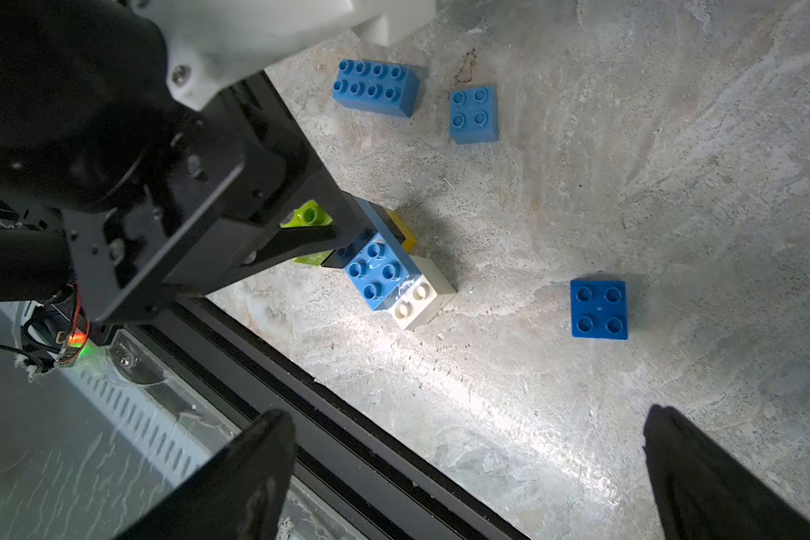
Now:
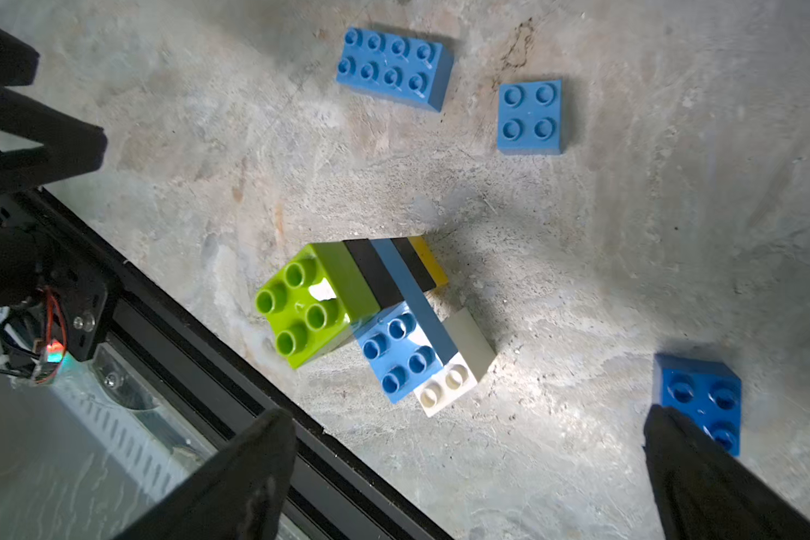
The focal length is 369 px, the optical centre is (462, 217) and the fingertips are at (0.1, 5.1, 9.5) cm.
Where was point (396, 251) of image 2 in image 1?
[375, 212]
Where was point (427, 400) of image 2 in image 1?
[399, 315]
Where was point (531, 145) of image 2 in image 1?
[473, 130]
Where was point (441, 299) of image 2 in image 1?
[411, 253]
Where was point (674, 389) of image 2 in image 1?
[578, 293]
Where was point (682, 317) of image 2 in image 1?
[589, 250]
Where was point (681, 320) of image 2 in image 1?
[588, 252]
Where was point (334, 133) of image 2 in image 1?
[329, 139]
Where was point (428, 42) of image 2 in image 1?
[400, 66]
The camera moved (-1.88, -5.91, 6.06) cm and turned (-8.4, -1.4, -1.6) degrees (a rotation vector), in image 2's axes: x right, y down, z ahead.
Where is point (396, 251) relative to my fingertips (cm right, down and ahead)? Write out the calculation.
Match in image 1: (375, 212)
Lens distortion: small
Without the rotation = (375, 212) rotated by (8.4, 1.4, 1.6) degrees = (384, 155)
Parallax in y = 155 - 251 = -96 px
Pixels from centre = 155 - 217 = -62 px
Depth = (focal length × move down - pixels from centre × move ahead) / parallax = (369 × (-5.91) - (-62) × 6.06) / (-96) = (-2180.79 - (-375.72)) / (-96) = -1805.07 / (-96) = 18.8 cm
Right of the camera = (x - centre x) × depth / focal length = (396 - 462) × 18.8 / 369 = -3.4 cm
Down from the camera = (y - centre y) × depth / focal length = (251 - 217) × 18.8 / 369 = 1.7 cm
Offset = (right, down, depth) - fingertips = (-3.4, 1.7, 18.8) - (0.1, 5.1, 9.5) = (-3.5, -3.4, 9.3) cm
Between the fingers? no
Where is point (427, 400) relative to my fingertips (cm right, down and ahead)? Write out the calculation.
Match in image 1: (399, 315)
Lens distortion: small
Without the rotation = (399, 315) rotated by (8.4, 1.4, 1.6) degrees = (408, 257)
Parallax in y = 257 - 400 = -143 px
Pixels from centre = 257 - 217 = 40 px
Depth = (focal length × move down - pixels from centre × move ahead) / parallax = (369 × (-5.91) - 40 × 6.06) / (-143) = (-2180.79 - 242.4) / (-143) = -2423.19 / (-143) = 16.9 cm
Right of the camera ≈ -1.6 cm
Down from the camera ≈ 7.8 cm
Offset = (right, down, depth) - fingertips = (-1.6, 7.8, 16.9) - (0.1, 5.1, 9.5) = (-1.7, 2.7, 7.4) cm
Between the fingers? no
